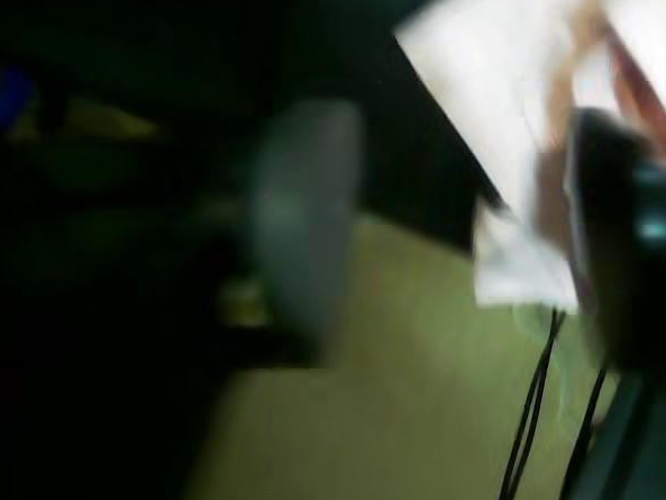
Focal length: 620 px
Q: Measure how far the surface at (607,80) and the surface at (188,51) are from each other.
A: Straight line: 20.6 cm.
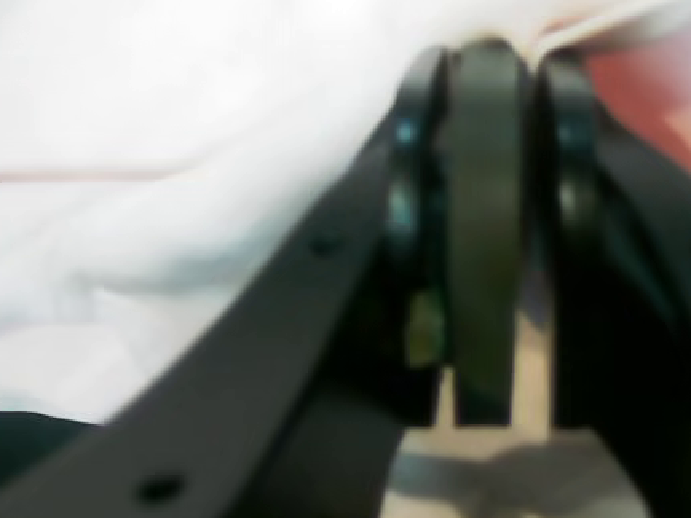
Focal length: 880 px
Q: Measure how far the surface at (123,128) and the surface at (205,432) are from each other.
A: Straight line: 18.2 cm.
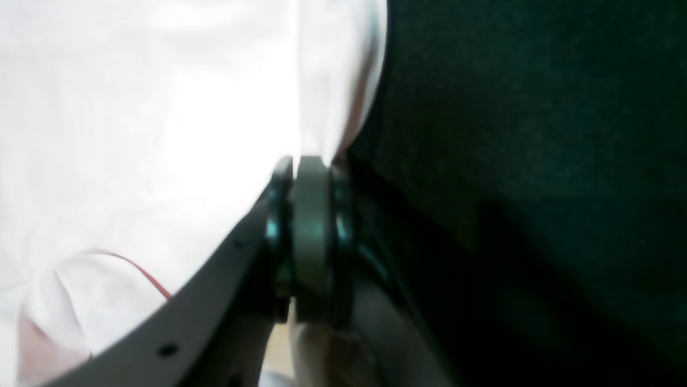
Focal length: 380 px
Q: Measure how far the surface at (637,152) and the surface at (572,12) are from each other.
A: Straight line: 4.1 cm.
